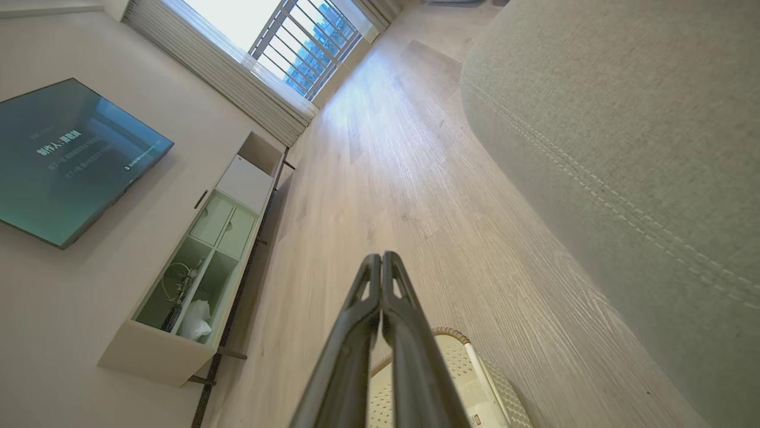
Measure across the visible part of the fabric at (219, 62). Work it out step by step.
True size ~ 52.6 cm
Edges: (205, 81), (233, 44)
Size in the image = sqrt((233 - 205)**2 + (81 - 44)**2) = 46 px
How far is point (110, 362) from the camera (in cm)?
120.3
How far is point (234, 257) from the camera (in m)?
1.639
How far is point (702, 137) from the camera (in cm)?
14.2
